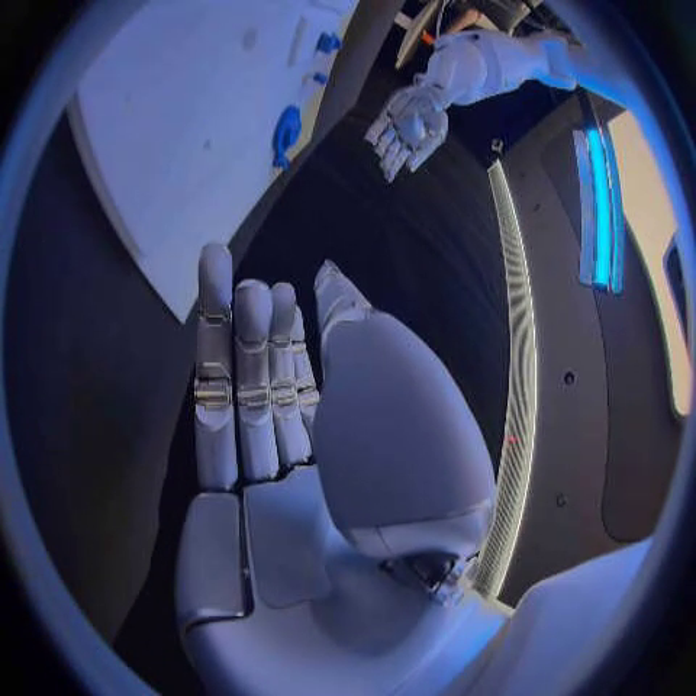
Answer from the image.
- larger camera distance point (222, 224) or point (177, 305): Point (222, 224).
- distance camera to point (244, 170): 18.4cm.
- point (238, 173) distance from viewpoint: 17.8cm.
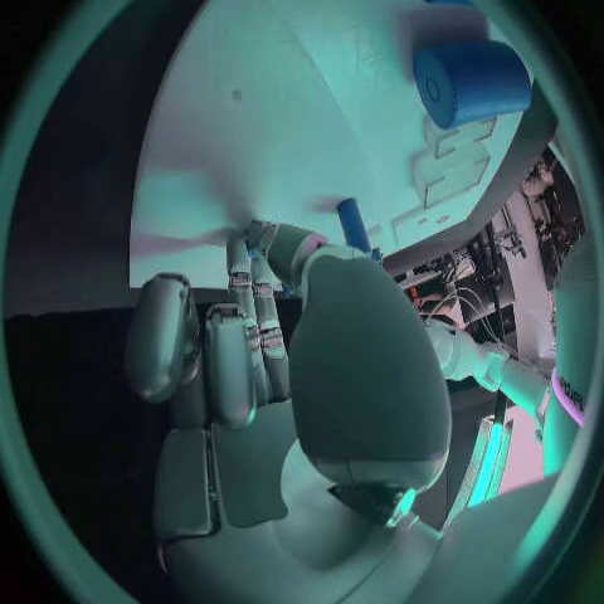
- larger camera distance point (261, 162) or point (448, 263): Point (448, 263).
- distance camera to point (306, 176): 10.8cm.
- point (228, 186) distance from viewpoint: 9.7cm.
